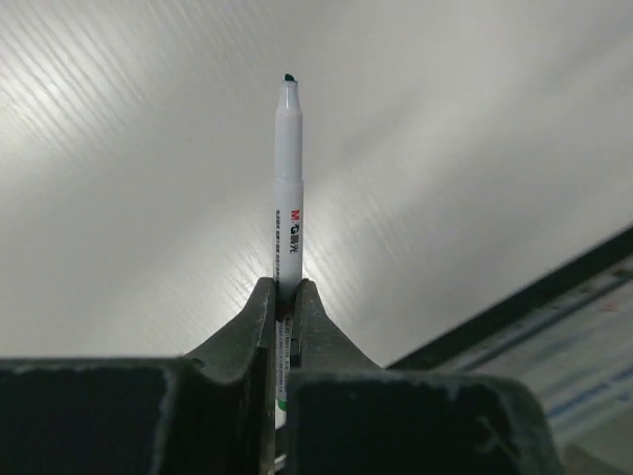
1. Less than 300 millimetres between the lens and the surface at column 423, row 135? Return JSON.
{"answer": true}
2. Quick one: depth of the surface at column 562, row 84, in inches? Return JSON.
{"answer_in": 8.4}
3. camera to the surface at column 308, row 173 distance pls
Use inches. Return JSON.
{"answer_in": 8.4}
